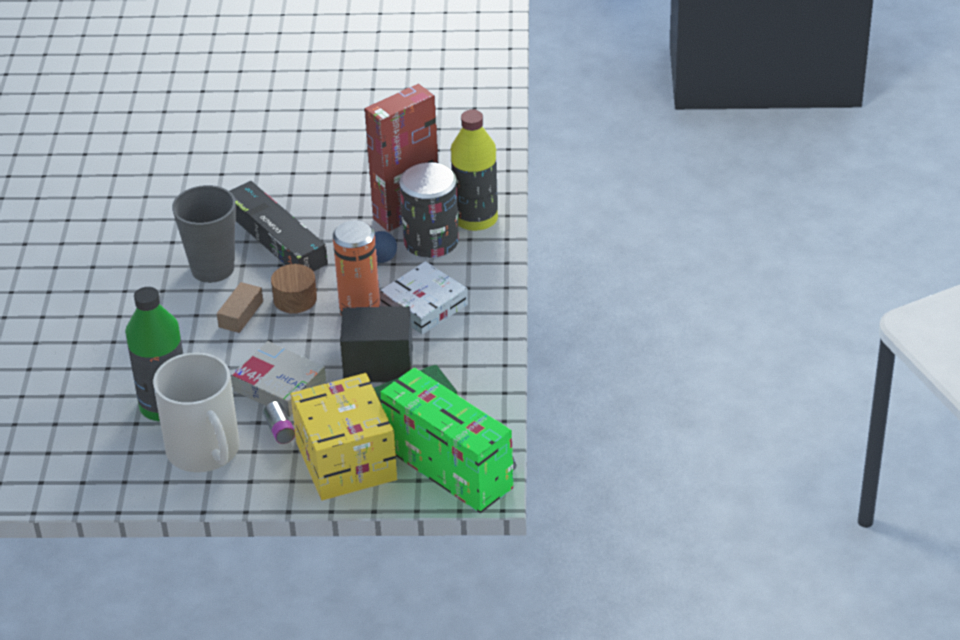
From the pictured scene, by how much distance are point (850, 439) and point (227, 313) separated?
1.513m

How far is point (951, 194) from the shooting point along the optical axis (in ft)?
14.509

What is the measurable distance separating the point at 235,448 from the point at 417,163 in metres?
0.507

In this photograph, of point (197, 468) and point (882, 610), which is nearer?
point (197, 468)

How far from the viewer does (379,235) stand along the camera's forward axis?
2861 mm

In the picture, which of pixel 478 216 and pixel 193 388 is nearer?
pixel 193 388

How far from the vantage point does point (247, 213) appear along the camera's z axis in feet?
9.566

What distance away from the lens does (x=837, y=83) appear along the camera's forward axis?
4.612 metres

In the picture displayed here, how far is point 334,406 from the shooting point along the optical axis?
8.390 ft

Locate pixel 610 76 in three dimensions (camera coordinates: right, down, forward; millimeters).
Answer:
(288, -537, 4771)

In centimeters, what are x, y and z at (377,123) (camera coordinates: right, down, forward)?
(-13.4, -25.6, 281.9)

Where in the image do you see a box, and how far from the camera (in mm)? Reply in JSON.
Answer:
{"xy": [276, 376], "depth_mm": 2682}

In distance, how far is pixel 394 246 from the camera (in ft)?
9.400

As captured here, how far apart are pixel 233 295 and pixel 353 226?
196 millimetres

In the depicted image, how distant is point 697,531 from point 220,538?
0.827m

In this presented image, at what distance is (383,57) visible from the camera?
3.248 meters

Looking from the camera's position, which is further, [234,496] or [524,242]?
[524,242]

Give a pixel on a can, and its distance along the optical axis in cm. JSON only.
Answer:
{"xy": [356, 265], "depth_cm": 272.5}

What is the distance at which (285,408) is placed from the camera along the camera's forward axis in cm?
266.0
